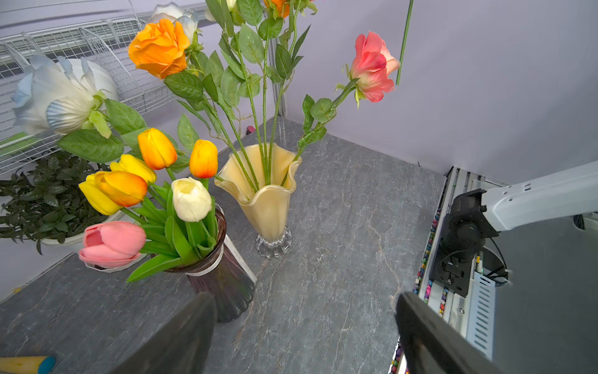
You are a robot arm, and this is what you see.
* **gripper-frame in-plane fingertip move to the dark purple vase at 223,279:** 125 millimeters left, then 190 millimeters down
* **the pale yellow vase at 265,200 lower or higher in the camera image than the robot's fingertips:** higher
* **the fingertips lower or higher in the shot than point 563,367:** higher
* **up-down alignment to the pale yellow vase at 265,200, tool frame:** 86 millimeters down
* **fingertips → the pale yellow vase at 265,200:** 250 millimeters
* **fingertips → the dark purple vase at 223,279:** 286 millimeters
